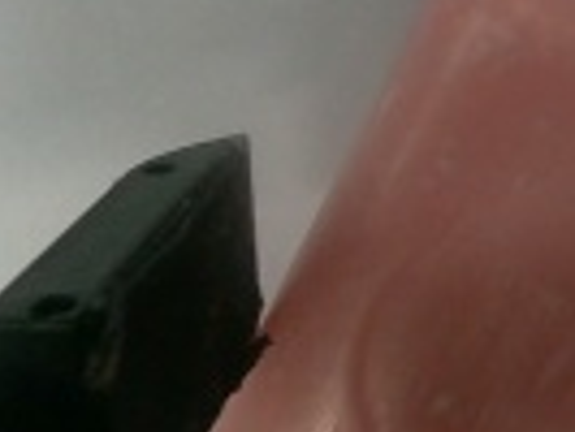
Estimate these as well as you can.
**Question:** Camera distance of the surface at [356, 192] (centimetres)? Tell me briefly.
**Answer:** The camera is separated from the surface at [356, 192] by 10.1 cm.

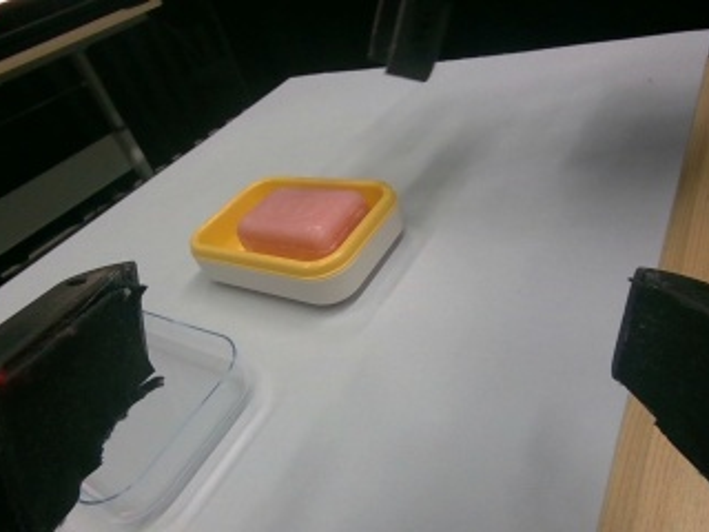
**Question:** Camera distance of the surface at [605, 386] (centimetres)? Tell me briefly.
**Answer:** The camera is separated from the surface at [605, 386] by 20.6 cm.

